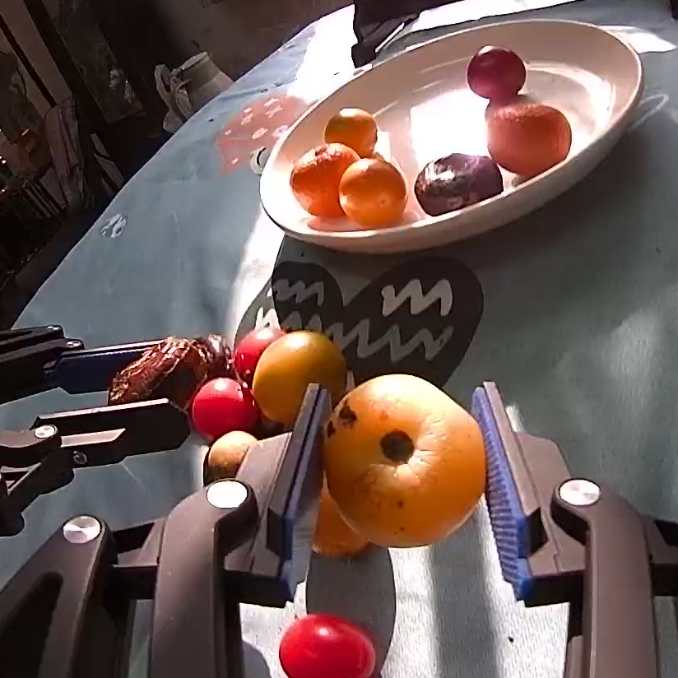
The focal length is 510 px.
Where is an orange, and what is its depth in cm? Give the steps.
Pixel: (313, 180)
Edges: (311, 213), (331, 143)
Apparent size = √((331 - 311)² + (213 - 143)²) = 73 px
Actual size ≈ 4.4 cm
Distance from the camera = focal length · actual size / apparent size = 510 · 4.4 / 73 = 30.7 cm
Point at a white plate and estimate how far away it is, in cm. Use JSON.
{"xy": [423, 106], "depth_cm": 37.8}
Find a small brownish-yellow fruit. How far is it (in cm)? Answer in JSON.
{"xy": [222, 462], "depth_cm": 19.1}
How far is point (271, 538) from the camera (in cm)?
7.1
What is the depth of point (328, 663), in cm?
11.6
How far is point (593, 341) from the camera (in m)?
0.19
